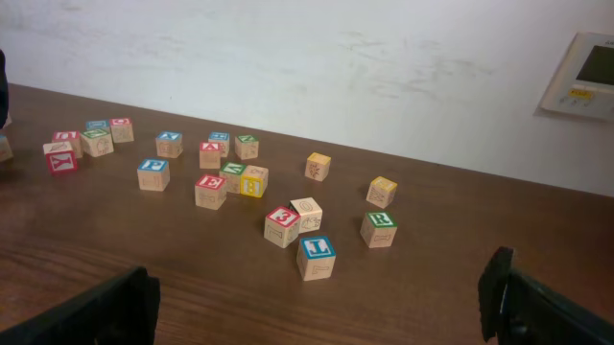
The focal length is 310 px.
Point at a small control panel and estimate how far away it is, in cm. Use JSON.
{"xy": [586, 71], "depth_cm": 48.5}
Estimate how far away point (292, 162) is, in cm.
53.5
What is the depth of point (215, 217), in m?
0.382
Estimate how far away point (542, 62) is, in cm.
49.7
